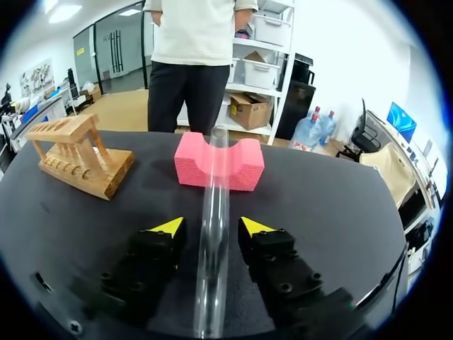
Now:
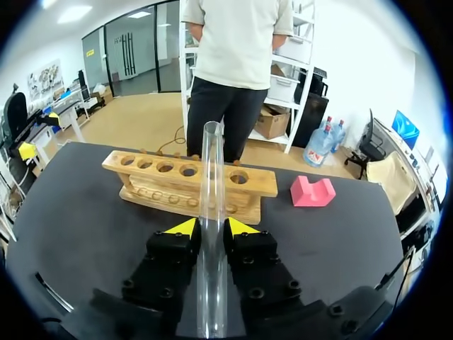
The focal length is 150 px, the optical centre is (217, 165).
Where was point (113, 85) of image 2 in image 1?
[103, 83]
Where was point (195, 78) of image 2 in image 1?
[152, 62]
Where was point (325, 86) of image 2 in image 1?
[311, 73]
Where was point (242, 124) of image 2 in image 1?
[204, 105]
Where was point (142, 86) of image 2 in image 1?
[131, 83]
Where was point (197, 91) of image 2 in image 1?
[154, 74]
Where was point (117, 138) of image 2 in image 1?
hidden
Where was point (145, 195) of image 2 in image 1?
[50, 159]
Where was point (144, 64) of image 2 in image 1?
[133, 61]
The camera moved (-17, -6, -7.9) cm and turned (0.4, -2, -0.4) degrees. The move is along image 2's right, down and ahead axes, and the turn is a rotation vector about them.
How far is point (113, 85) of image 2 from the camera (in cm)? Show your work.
In image 1: (103, 83)
Lens distortion: too large to triangulate
Depth ≈ 277.4 cm
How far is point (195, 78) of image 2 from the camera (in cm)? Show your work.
In image 1: (152, 62)
Lens distortion: too large to triangulate
Depth ≈ 60.7 cm
